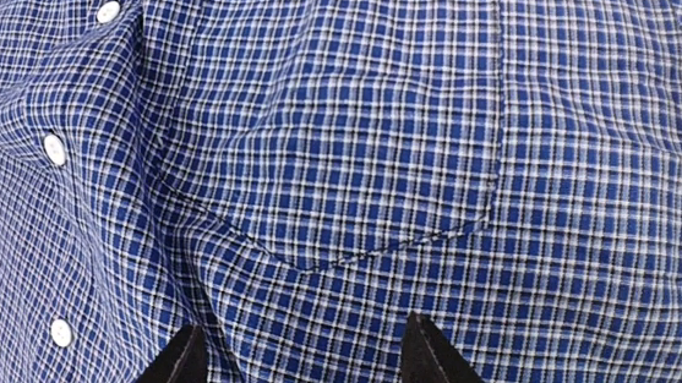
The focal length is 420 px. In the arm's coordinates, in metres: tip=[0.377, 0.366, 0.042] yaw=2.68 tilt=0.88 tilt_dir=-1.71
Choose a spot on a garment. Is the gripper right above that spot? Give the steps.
Garment: pixel (284, 96)
Spot straight below the gripper: (332, 331)
Error right in the picture ~ -0.014 m
Error up in the picture ~ 0.079 m
Picture right, in the arm's axes = (cos(yaw), sin(yaw)) = (cos(2.68), sin(2.68)) = (-0.895, 0.445)
Picture up, in the arm's axes = (-sin(yaw), cos(yaw)) = (-0.445, -0.895)
Move = error right * picture right + error up * picture up = -0.014 * (-0.895, 0.445) + 0.079 * (-0.445, -0.895) = (-0.023, -0.077) m
Target = tip + move = (0.377, 0.366) + (-0.023, -0.077) = (0.354, 0.289) m
Distance to move = sqrt((-0.023)**2 + (-0.077)**2) = 0.080 m
Lined up (within 0.02 m)? 0.080 >= 0.02, so no
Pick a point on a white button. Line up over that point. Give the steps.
White button: pixel (55, 151)
Spot straight below the gripper: (332, 331)
Error right in the picture ~ -0.101 m
Error up in the picture ~ 0.062 m
Picture right, in the arm's axes = (cos(yaw), sin(yaw)) = (cos(2.68), sin(2.68)) = (-0.895, 0.445)
Picture up, in the arm's axes = (-sin(yaw), cos(yaw)) = (-0.445, -0.895)
Move = error right * picture right + error up * picture up = -0.101 * (-0.895, 0.445) + 0.062 * (-0.445, -0.895) = (0.063, -0.100) m
Target = tip + move = (0.377, 0.366) + (0.063, -0.100) = (0.440, 0.266) m
Distance to move = sqrt(0.063**2 + (-0.100)**2) = 0.118 m
Already lined up (within 0.02 m)? 0.118 >= 0.02, so no
